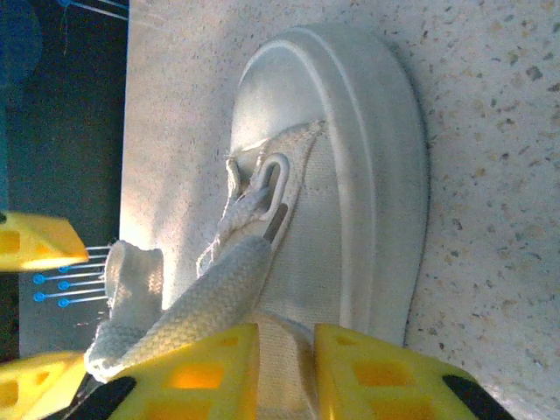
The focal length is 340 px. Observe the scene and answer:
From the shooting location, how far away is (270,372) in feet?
0.35

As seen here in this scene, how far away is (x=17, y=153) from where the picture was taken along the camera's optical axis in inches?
22.61

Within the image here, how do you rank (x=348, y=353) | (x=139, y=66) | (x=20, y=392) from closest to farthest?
(x=348, y=353) < (x=20, y=392) < (x=139, y=66)

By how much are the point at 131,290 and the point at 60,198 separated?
60.6 centimetres

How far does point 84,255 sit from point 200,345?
0.12 meters

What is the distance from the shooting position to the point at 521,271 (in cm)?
10.6

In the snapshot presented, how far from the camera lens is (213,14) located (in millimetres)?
289

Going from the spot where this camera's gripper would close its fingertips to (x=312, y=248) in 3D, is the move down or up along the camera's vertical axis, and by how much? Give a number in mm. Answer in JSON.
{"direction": "up", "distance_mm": 23}

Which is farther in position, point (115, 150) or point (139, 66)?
point (115, 150)

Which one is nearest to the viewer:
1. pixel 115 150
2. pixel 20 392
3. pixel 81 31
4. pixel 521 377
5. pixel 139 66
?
pixel 521 377

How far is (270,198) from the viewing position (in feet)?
0.40

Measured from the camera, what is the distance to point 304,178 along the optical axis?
0.12 metres

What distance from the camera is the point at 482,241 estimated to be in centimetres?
11.5

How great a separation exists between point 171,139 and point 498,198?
34.0cm

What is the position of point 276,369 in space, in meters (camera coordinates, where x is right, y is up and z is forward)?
(-0.002, -0.049, 0.106)

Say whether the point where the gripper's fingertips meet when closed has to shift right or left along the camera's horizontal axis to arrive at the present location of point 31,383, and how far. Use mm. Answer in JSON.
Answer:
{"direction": "left", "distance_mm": 115}

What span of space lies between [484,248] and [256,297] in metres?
0.08

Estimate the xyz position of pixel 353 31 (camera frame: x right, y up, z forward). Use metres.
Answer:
(0.028, 0.071, 0.133)

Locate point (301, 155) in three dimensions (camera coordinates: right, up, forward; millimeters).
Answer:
(7, 20, 116)

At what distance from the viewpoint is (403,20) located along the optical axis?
140mm

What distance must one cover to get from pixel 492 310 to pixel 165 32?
429mm

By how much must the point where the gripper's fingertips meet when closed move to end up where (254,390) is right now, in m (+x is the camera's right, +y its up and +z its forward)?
(-0.007, -0.003, -0.020)

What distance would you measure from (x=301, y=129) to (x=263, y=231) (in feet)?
0.12

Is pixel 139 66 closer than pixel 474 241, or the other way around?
pixel 474 241

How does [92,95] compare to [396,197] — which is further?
[92,95]

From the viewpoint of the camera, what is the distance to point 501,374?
0.363 ft

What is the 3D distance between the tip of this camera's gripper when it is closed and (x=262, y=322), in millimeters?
19
